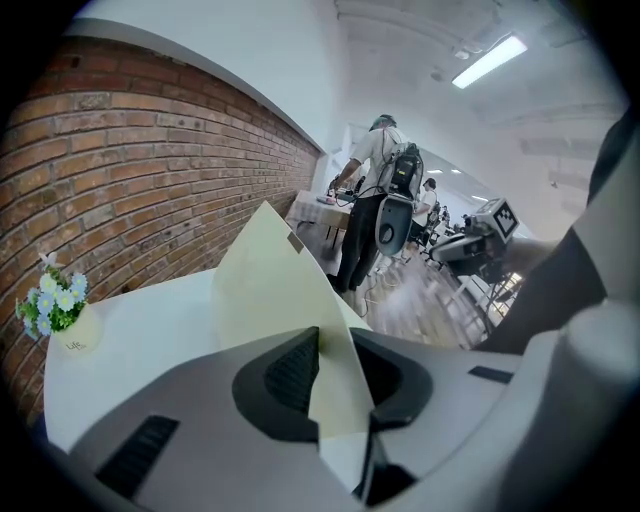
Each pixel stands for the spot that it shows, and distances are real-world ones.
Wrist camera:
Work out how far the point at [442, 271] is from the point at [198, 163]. My estimate is 397.2cm.
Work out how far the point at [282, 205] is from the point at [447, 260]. My estimate is 179.9cm.
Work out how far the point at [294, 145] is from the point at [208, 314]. My estimate is 179.1cm.
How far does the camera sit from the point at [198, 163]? The camera is 53.0cm from the point at [198, 163].
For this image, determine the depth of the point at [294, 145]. Maybe 144.6cm.
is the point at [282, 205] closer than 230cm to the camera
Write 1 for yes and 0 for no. 1
